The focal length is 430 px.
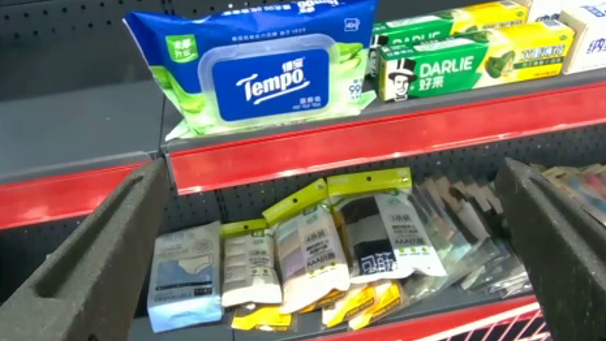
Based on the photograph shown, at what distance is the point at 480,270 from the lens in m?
0.679

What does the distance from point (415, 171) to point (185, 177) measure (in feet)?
1.890

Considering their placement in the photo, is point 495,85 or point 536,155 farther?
point 536,155

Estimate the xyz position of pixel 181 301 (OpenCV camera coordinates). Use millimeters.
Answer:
(-199, 214, 689)

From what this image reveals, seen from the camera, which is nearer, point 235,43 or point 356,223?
point 235,43

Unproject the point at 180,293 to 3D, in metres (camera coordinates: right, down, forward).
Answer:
(-0.204, 0.204, 0.699)

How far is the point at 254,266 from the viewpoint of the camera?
0.732 m

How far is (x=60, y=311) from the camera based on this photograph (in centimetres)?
7.4

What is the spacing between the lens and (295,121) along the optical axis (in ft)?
1.255

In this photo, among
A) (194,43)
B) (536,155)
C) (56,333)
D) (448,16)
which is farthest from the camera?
(536,155)

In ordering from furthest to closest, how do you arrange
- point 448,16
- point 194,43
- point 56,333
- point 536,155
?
point 536,155 > point 448,16 > point 194,43 > point 56,333

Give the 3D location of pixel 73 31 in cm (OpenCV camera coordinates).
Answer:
(-32.1, -19.3, 60.1)

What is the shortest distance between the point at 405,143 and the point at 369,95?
5.7 cm

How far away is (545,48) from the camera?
0.414 m

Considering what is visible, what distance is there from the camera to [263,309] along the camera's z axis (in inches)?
27.54

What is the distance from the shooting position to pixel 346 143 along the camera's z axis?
39.5 centimetres

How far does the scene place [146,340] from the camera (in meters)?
0.694

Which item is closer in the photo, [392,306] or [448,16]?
[448,16]

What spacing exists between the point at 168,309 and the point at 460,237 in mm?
496

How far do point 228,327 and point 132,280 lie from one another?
647mm

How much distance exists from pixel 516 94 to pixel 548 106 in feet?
0.109

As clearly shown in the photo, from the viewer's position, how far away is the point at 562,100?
16.50 inches

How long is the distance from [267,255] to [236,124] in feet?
1.404
